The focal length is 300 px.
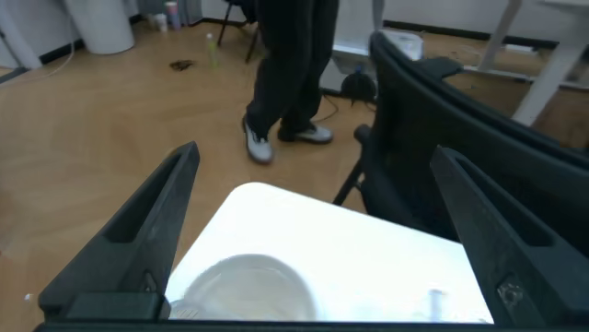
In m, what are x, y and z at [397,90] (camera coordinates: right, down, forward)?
(0.143, -0.098, 0.394)

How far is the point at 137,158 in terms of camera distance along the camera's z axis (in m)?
1.412

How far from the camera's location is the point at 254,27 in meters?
2.601

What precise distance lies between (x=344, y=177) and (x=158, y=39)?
2.055 metres

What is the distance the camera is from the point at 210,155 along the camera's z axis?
1.423 metres

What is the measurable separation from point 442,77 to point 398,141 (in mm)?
254

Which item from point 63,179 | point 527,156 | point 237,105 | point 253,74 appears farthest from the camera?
point 253,74

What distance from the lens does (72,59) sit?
2171 millimetres

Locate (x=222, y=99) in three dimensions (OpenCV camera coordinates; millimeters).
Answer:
(-402, -394, 1780)

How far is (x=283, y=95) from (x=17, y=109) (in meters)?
1.676

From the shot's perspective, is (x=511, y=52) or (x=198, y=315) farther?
(x=511, y=52)

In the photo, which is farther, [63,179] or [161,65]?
[161,65]

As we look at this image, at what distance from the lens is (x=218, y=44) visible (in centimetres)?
234.9

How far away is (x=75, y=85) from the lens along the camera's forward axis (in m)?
1.904

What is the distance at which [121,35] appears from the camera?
7.316ft

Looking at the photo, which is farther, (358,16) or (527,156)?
(358,16)

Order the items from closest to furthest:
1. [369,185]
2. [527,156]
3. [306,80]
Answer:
[527,156]
[369,185]
[306,80]

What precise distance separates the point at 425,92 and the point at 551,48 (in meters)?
2.928

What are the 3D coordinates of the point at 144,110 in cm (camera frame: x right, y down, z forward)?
(-83.4, -31.4, 169.8)

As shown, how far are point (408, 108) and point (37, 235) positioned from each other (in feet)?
4.431

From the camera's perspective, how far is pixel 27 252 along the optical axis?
3.438 ft

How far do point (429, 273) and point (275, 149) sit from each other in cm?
121.9

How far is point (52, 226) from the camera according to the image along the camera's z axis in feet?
3.700
